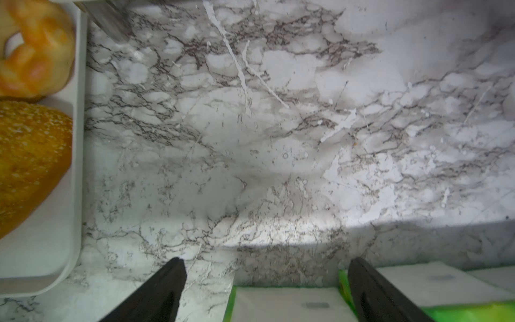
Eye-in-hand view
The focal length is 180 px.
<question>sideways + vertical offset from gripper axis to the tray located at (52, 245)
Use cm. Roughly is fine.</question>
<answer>left 19 cm / down 5 cm</answer>
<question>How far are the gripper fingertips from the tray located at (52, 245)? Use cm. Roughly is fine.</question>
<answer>~20 cm</answer>
